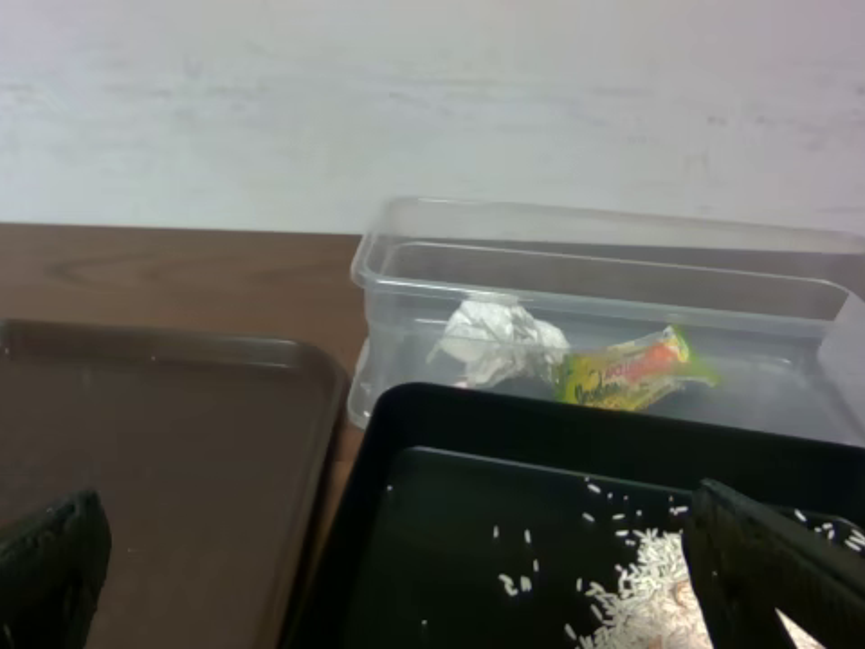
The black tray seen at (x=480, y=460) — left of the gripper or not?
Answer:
nope
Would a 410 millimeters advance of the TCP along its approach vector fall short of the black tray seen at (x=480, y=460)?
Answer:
nope
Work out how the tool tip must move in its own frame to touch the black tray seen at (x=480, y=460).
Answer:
right 54 millimeters, down 142 millimeters, forward 203 millimeters
